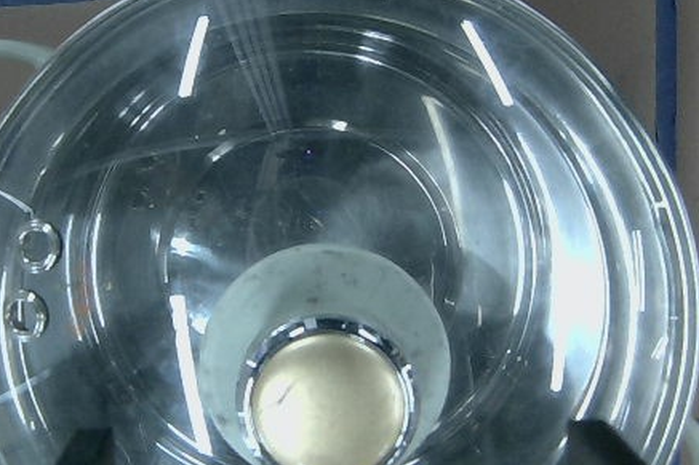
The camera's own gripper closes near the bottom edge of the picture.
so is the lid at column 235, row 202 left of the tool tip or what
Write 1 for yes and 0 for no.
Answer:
1
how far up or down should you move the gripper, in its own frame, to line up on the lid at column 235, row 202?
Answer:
3.7 centimeters up
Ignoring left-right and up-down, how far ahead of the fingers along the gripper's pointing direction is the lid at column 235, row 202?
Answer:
~11.4 centimeters
